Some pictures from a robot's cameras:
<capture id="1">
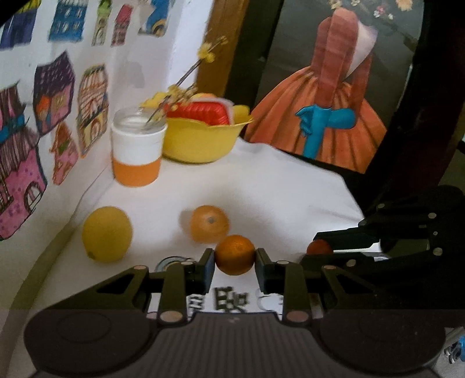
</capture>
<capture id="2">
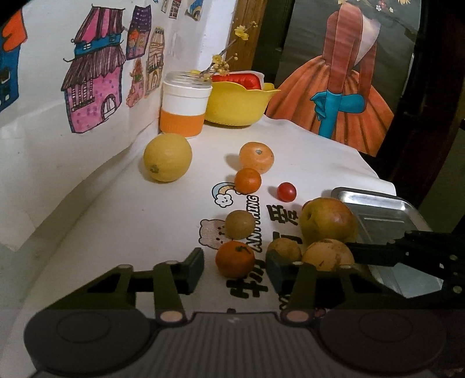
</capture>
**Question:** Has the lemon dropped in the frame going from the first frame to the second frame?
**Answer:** no

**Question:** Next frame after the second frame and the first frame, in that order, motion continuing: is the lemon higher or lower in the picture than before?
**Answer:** lower

